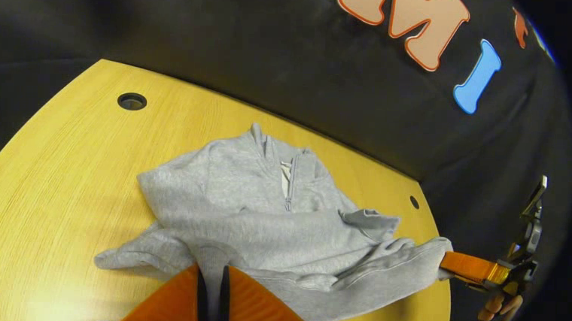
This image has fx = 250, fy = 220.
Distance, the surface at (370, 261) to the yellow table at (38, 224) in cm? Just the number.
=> 45.6
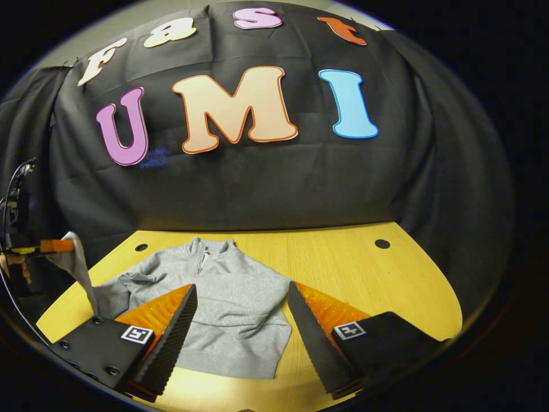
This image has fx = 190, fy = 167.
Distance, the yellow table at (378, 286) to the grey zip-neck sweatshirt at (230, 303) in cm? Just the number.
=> 35.9
